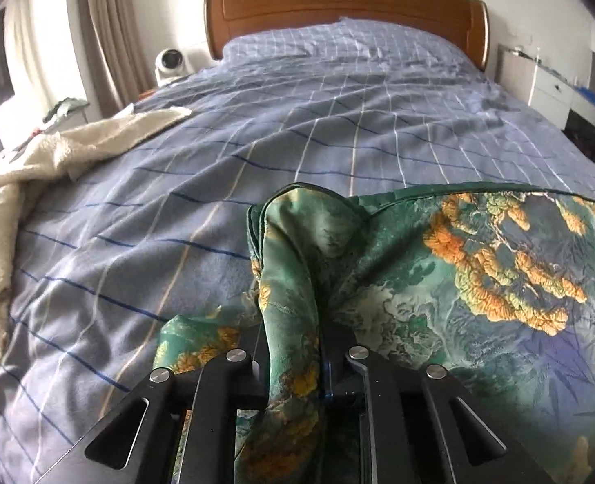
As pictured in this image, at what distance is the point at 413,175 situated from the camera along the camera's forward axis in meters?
0.210

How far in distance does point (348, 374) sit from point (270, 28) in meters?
1.661

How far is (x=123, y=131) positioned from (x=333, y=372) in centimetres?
40.1

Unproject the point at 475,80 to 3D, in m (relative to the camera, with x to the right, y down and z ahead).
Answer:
(0.765, -0.690, 0.710)

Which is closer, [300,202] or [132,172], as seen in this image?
[300,202]

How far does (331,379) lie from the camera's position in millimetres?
70

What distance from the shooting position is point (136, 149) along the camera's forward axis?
0.885 ft

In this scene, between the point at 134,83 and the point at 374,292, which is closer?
the point at 374,292

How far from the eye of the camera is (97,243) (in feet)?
0.511

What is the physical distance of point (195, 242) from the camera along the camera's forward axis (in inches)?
6.10

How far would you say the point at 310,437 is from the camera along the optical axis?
2.57 inches

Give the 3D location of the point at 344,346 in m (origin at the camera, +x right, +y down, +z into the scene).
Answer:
(0.017, 0.038, 0.085)

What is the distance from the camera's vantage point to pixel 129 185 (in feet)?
0.668

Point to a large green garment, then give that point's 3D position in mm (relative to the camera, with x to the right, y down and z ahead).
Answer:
(480, 298), at (92, 28, 100)

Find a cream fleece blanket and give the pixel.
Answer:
(31, 184)

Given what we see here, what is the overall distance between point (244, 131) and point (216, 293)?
196 millimetres

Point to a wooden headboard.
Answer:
(345, 16)

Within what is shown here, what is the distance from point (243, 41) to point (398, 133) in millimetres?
1255

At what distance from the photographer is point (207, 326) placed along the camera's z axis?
10.5cm

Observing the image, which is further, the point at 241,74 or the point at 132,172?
the point at 241,74
